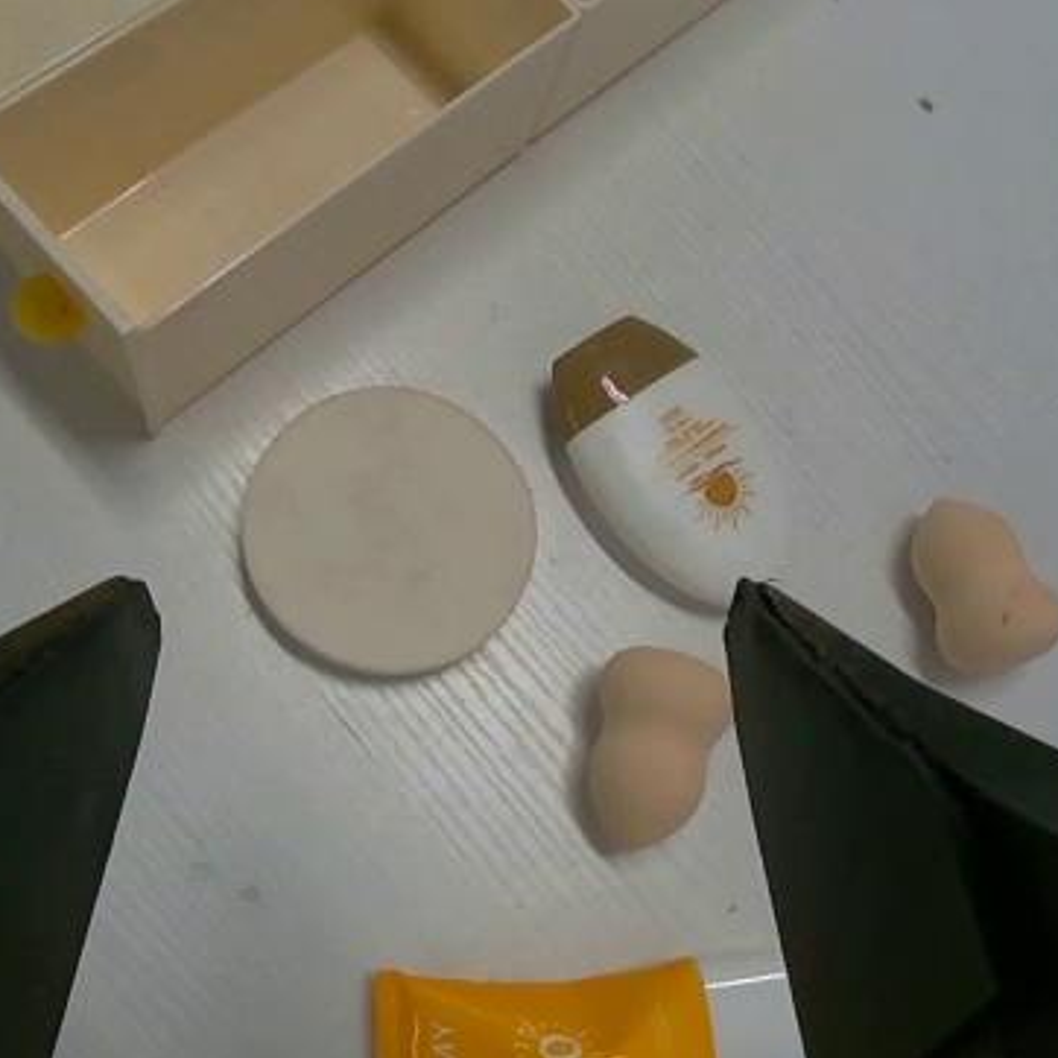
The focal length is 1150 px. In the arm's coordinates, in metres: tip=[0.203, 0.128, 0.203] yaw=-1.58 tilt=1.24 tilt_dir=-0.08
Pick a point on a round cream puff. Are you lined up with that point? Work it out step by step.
Round cream puff: at (387, 530)
Going straight down, the gripper lands at: (338, 766)
Gap right in the image ≈ 0.010 m
Gap up in the image ≈ 0.068 m
Image right, in the arm's axes = (cos(yaw), sin(yaw)) = (cos(-1.58), sin(-1.58)) = (-0.009, -1.000)
Image up, in the arm's axes = (-sin(yaw), cos(yaw)) = (1.000, -0.009)
Move = gap right × image right + gap up × image up = 0.010 × (-0.009, -1.000) + 0.068 × (1.000, -0.009) = (0.068, -0.011) m
Target = tip + move = (0.203, 0.128) + (0.068, -0.011) = (0.271, 0.117) m
Length of the move = √(0.068² + (-0.011)²) = 0.069 m
Lined up (within 0.02 m)? 0.069 ≥ 0.02, so no
